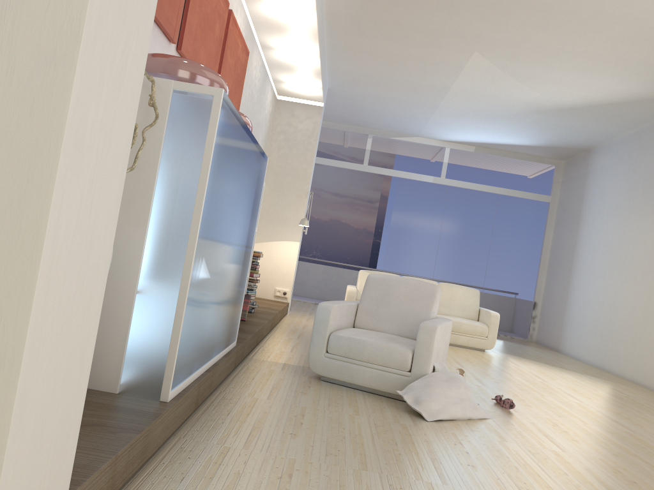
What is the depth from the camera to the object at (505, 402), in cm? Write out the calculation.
Edges: (494, 397), (515, 407)
Actual span across the line of sight ≈ 18.0 cm
Span in the image = √((515 − 494)² + (407 − 397)²) = 23 px
Focal length ≈ 570 px
Depth = focal length × actual span ÷ span in the image = 570 × 18.0 ÷ 23 = 446.1 cm
